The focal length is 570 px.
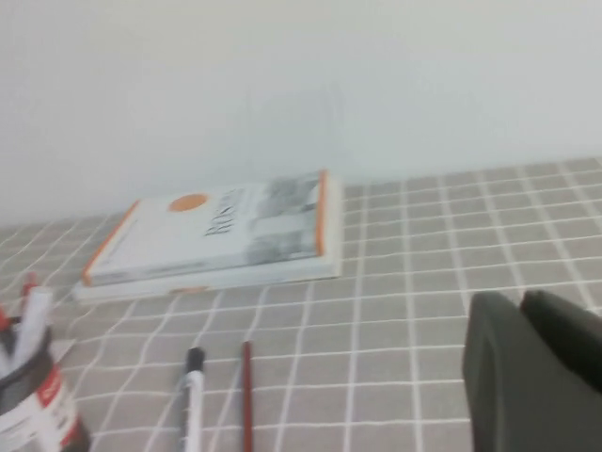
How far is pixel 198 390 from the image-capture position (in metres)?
0.455

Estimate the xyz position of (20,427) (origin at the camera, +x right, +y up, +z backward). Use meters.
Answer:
(-0.175, -0.125, -0.366)

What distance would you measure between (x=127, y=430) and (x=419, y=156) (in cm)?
50.5

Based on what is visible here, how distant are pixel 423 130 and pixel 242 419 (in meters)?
0.468

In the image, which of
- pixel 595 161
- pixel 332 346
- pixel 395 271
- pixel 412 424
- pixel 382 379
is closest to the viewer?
pixel 412 424

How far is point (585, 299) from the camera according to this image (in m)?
0.470

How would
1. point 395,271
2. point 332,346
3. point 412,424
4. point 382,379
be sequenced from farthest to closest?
point 395,271 > point 332,346 > point 382,379 > point 412,424

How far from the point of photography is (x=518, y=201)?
64.6cm

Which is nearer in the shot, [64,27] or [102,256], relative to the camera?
[102,256]

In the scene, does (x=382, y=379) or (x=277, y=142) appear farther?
(x=277, y=142)

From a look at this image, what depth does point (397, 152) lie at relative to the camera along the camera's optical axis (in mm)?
759

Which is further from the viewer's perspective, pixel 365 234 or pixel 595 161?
pixel 595 161

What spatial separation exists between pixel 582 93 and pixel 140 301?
1.885 ft

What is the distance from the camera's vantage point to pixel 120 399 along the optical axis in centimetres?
46.5

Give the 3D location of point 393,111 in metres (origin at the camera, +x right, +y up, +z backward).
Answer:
(0.128, 0.156, -0.734)

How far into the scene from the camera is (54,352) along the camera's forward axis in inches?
21.25

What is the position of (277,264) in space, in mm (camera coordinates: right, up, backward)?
(-17, -32, -582)

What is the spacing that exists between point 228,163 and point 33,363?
471 millimetres

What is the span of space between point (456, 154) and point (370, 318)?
1.118 ft

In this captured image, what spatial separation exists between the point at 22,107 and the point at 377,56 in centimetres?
48.8

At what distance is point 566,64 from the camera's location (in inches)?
26.89

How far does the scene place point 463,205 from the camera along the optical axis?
664 mm

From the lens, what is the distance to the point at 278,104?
747mm
